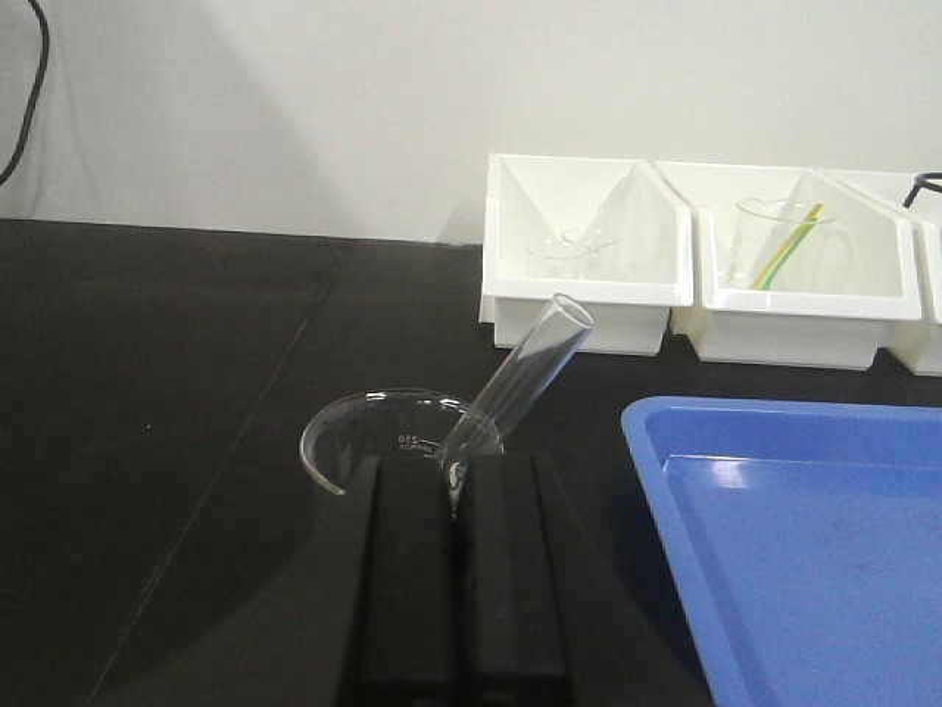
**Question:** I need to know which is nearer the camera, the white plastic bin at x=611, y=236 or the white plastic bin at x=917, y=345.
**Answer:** the white plastic bin at x=917, y=345

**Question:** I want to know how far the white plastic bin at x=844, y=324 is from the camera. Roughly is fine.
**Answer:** around 53cm

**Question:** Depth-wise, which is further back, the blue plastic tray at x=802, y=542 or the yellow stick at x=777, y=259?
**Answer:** the yellow stick

